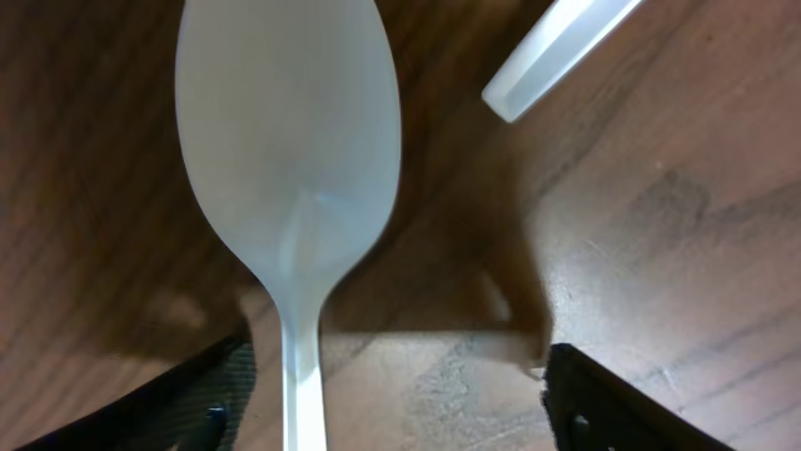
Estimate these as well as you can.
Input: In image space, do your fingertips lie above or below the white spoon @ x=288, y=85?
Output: Below
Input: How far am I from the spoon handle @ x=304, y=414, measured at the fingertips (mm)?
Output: Approx. 29 millimetres
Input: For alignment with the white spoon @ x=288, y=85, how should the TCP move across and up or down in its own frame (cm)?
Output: Left by 2.0 centimetres / up by 6.3 centimetres
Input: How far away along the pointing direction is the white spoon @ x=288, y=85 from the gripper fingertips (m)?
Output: Approx. 0.007 metres
